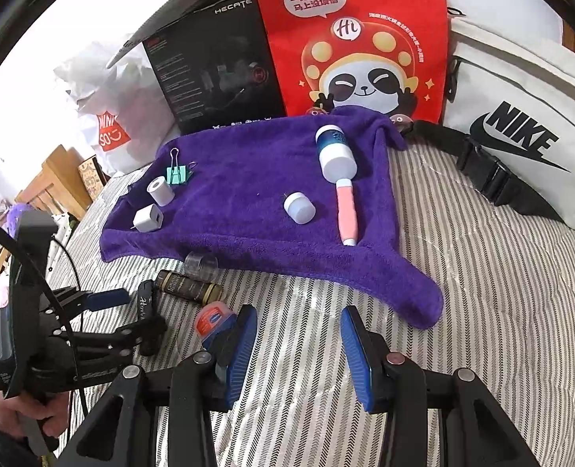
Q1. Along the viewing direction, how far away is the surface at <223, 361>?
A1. 2.9 inches.

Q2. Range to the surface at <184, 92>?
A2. Close to 13.3 inches.

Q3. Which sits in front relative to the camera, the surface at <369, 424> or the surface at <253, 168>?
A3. The surface at <369, 424>.

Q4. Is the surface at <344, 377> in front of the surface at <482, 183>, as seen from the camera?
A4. yes

